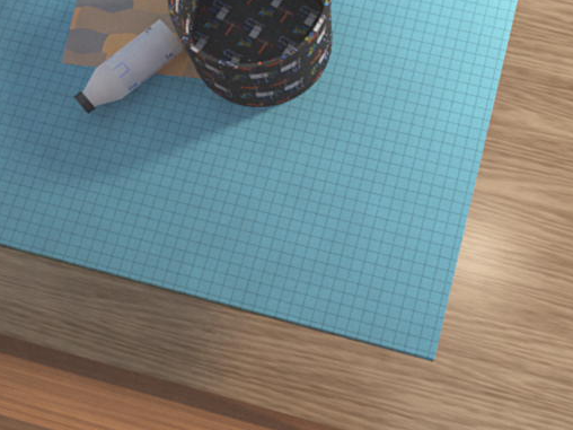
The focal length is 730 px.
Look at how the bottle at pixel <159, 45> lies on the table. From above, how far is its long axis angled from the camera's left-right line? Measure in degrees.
40°
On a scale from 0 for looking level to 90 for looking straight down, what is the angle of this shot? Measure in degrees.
74°
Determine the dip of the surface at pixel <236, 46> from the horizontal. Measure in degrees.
0°
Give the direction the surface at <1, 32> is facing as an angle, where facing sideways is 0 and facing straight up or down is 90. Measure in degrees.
90°
